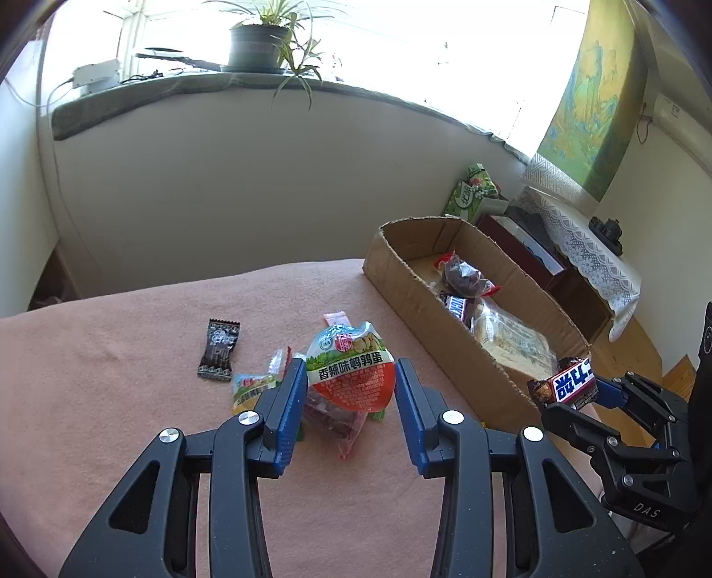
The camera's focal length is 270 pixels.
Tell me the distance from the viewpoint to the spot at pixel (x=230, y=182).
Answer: 53.2 centimetres
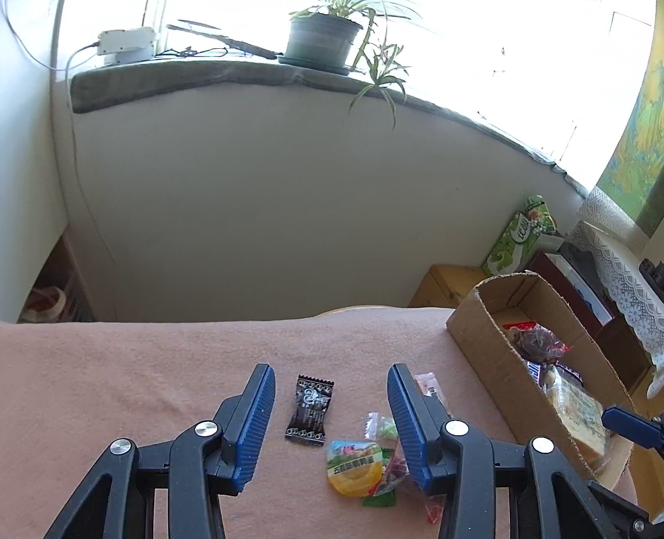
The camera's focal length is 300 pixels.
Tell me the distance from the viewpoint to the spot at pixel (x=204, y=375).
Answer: 20.7 centimetres
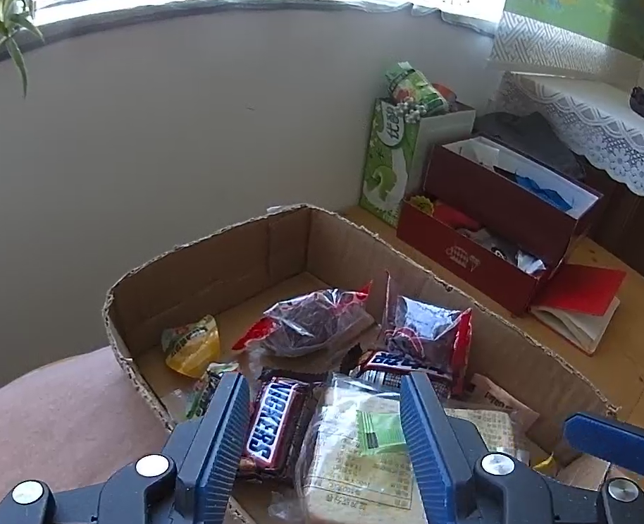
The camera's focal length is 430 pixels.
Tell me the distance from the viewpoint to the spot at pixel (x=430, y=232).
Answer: 78.8 centimetres
